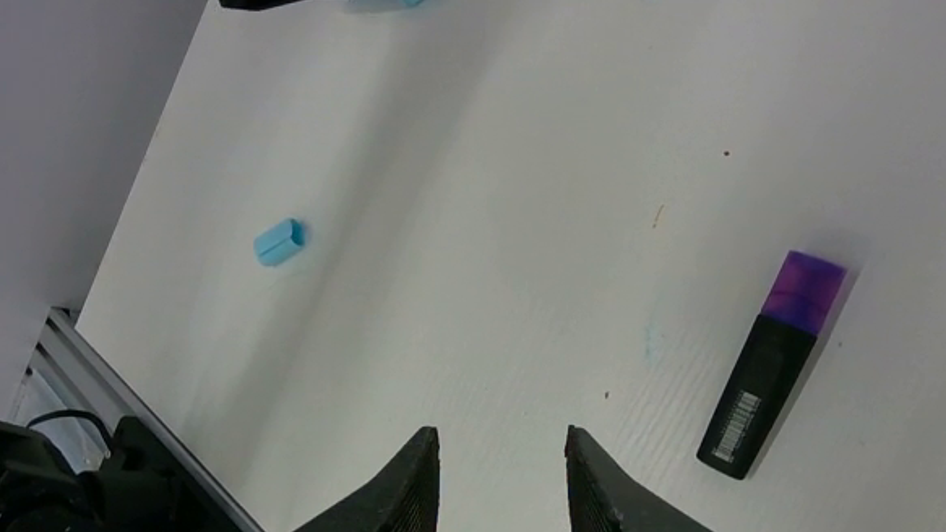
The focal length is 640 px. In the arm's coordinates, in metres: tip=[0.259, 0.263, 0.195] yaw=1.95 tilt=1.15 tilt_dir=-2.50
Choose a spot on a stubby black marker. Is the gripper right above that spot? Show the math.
Stubby black marker: at (795, 308)
Where the gripper would land: (699, 466)
Offset right in the picture ≈ 0.051 m
Offset up in the picture ≈ 0.067 m
Picture right, in the arm's axes = (cos(yaw), sin(yaw)) = (cos(1.95), sin(1.95)) = (-0.370, 0.929)
Picture up, in the arm's axes = (-sin(yaw), cos(yaw)) = (-0.929, -0.370)
Move = offset right × picture right + offset up × picture up = 0.051 × (-0.370, 0.929) + 0.067 × (-0.929, -0.370) = (-0.081, 0.023) m
Target = tip + move = (0.259, 0.263) + (-0.081, 0.023) = (0.178, 0.286) m
Length of the move = √((-0.081)² + 0.023²) = 0.084 m
Lined up (within 0.02 m)? 0.084 ≥ 0.02, so no
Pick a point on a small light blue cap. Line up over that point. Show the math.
Small light blue cap: at (283, 240)
Where the gripper would land: (699, 466)
Offset right in the picture ≈ -0.285 m
Offset up in the picture ≈ 0.169 m
Picture right, in the arm's axes = (cos(yaw), sin(yaw)) = (cos(1.95), sin(1.95)) = (-0.370, 0.929)
Picture up, in the arm's axes = (-sin(yaw), cos(yaw)) = (-0.929, -0.370)
Move = offset right × picture right + offset up × picture up = -0.285 × (-0.370, 0.929) + 0.169 × (-0.929, -0.370) = (-0.052, -0.327) m
Target = tip + move = (0.259, 0.263) + (-0.052, -0.327) = (0.207, -0.064) m
Length of the move = √((-0.052)² + (-0.327)²) = 0.331 m
Already lined up (within 0.02 m)? 0.331 ≥ 0.02, so no
